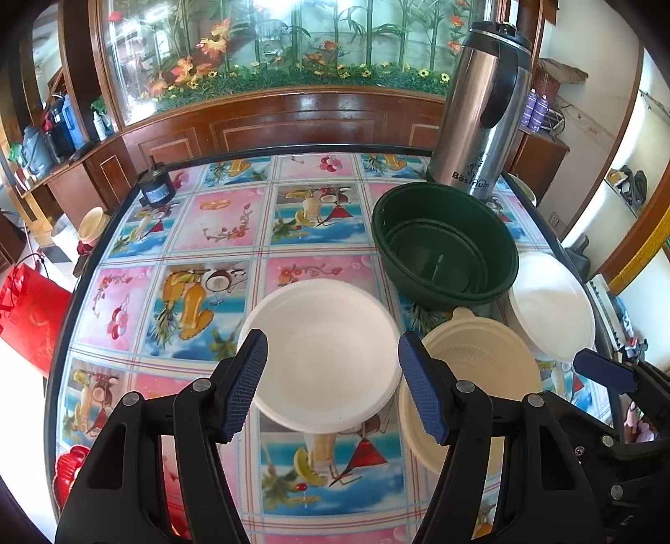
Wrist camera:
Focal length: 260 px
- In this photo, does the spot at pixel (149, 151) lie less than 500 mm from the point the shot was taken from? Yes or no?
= No
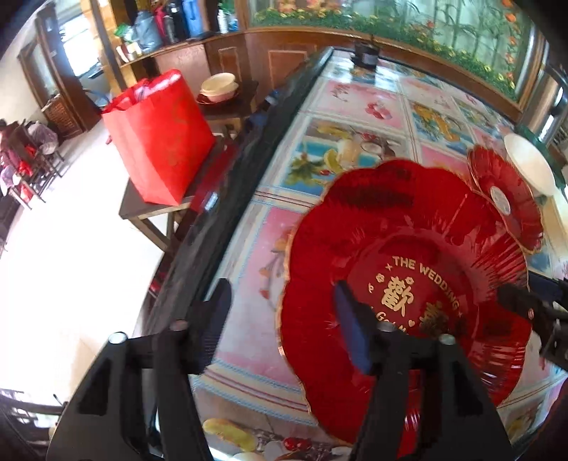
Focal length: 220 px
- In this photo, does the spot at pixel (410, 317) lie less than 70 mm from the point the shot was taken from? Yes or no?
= No
